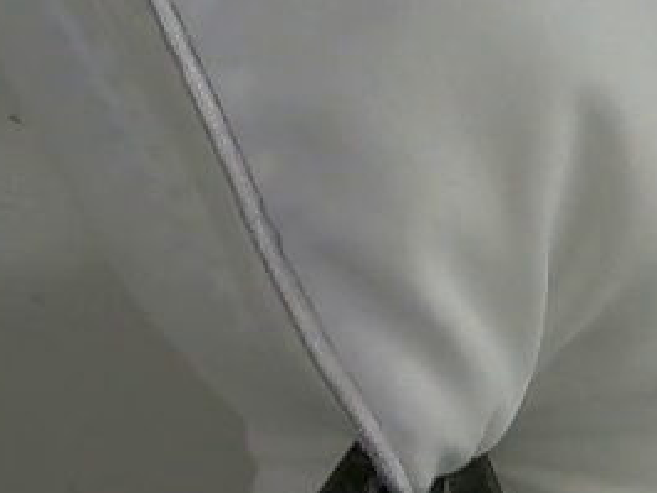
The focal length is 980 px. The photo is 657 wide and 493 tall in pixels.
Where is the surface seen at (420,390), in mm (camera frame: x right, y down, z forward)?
(12, 18, 121)

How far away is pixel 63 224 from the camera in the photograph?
1.225 feet

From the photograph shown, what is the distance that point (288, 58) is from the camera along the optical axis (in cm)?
12.9

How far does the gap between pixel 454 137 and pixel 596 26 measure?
3.4 centimetres

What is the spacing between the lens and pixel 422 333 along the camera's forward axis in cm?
12.2

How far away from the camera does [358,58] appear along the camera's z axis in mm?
131

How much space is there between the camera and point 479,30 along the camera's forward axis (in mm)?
137

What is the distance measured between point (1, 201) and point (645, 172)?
0.273 metres

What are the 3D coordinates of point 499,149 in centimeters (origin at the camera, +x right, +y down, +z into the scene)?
(2.4, -1.4, 13.5)

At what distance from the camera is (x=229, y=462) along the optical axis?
0.379 m

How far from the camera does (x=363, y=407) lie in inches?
4.62

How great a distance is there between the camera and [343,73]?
5.11 inches

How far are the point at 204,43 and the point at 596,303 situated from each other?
6.8 cm

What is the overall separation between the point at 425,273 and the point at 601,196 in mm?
37

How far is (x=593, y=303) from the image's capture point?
14.7cm

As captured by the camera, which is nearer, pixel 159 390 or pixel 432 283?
pixel 432 283

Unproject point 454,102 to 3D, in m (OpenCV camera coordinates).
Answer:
(0.018, -0.019, 0.133)

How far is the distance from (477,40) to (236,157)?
0.038m

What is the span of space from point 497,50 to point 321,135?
29 mm

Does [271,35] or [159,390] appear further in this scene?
[159,390]
